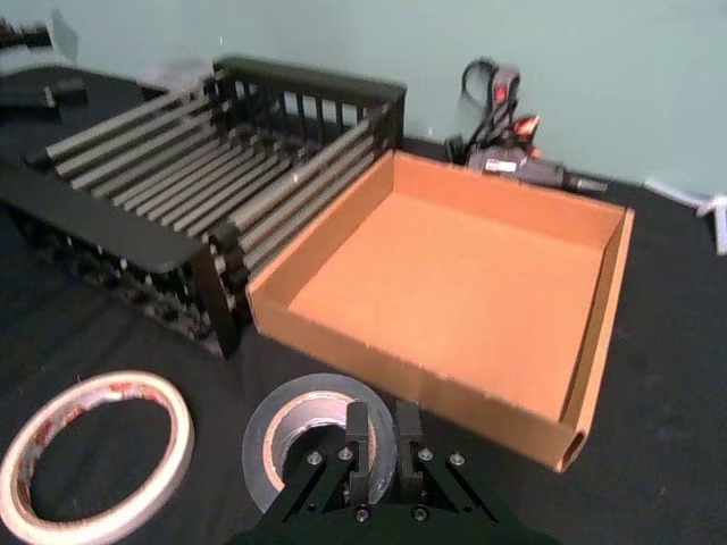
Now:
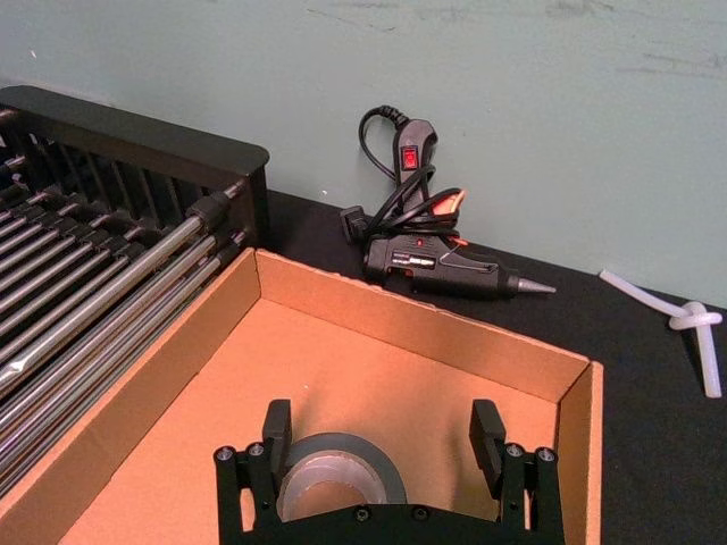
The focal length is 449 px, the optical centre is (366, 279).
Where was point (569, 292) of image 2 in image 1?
[618, 194]
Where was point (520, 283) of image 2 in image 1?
[580, 181]
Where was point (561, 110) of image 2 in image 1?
[614, 52]
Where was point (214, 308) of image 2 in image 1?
[370, 184]
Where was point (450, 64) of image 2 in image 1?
[533, 24]
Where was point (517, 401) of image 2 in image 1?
[574, 250]
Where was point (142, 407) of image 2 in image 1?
[334, 233]
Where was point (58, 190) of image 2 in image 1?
[248, 126]
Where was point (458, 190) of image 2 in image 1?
[535, 114]
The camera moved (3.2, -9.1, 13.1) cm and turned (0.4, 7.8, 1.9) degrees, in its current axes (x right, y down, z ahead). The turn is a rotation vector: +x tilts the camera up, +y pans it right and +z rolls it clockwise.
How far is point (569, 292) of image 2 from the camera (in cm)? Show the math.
In image 1: (618, 194)
Lens distortion: small
Corrected for the turn = (618, 194) rotated by (-0.4, -7.8, -1.9) degrees = (540, 196)
Parallax in y = 196 - 292 = -96 px
Pixels from centre = 196 - 279 = -83 px
Depth = (focal length * move down - pixels from centre * move ahead) / parallax = (449 * (-9.1) - (-83) * 13.1) / (-96) = (-4085.9 - (-1087.3)) / (-96) = -2998.6 / (-96) = 31.2 cm
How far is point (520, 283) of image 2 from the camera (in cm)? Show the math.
In image 1: (580, 181)
Lens distortion: small
Corrected for the turn = (580, 181) rotated by (-0.4, -7.8, -1.9) degrees = (506, 184)
Parallax in y = 184 - 283 = -99 px
Pixels from centre = 184 - 279 = -95 px
Depth = (focal length * move down - pixels from centre * move ahead) / parallax = (449 * (-9.1) - (-95) * 13.1) / (-99) = (-4085.9 - (-1244.5)) / (-99) = -2841.4 / (-99) = 28.7 cm
